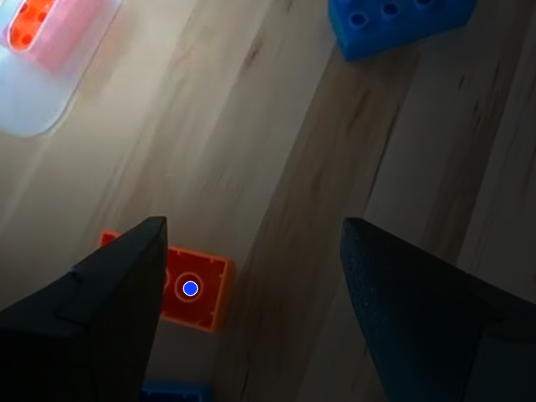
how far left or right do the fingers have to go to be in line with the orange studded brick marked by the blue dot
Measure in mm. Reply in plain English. The side-to-side move that centers the gripper on the orange studded brick marked by the blue dot is 25 mm left.
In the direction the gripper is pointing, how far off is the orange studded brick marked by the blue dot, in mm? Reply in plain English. Ignoring sideways offset, the orange studded brick marked by the blue dot is ahead of the fingertips along the approach axis by 68 mm.
